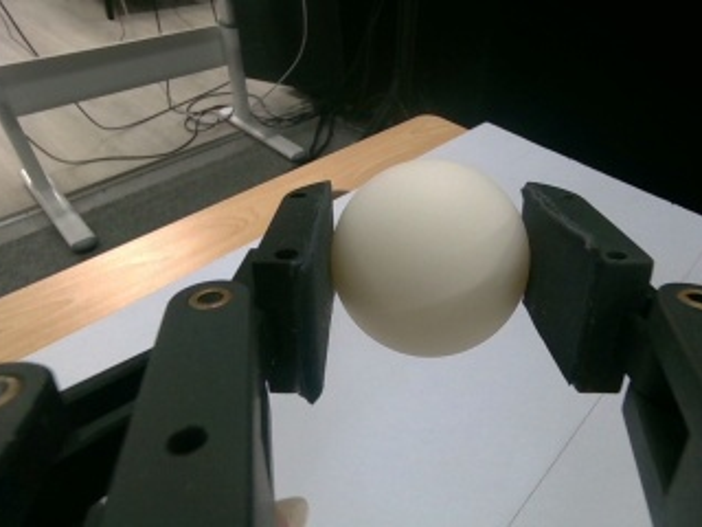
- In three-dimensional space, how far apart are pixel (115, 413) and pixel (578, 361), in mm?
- approximately 78 millimetres
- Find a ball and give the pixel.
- (431, 258)
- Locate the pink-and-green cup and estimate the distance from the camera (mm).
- This photo doesn't show any pink-and-green cup.
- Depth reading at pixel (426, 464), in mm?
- approximately 282 millimetres
